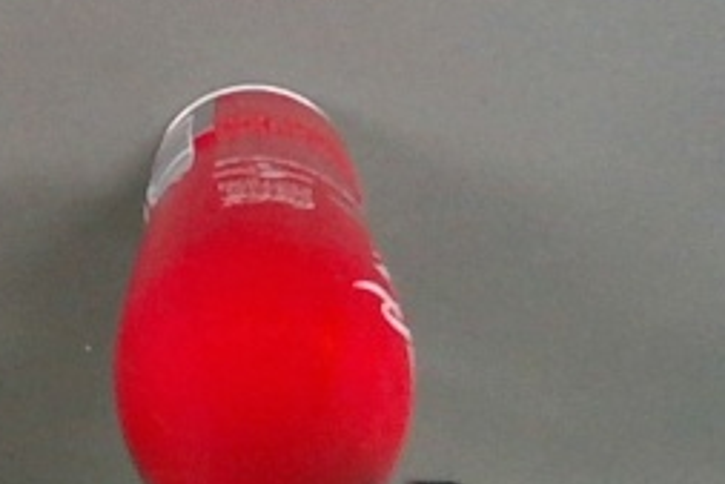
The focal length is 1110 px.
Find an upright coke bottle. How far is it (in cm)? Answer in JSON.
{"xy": [262, 425], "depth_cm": 14.6}
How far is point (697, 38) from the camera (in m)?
0.283
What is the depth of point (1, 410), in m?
0.311
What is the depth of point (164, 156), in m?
0.264
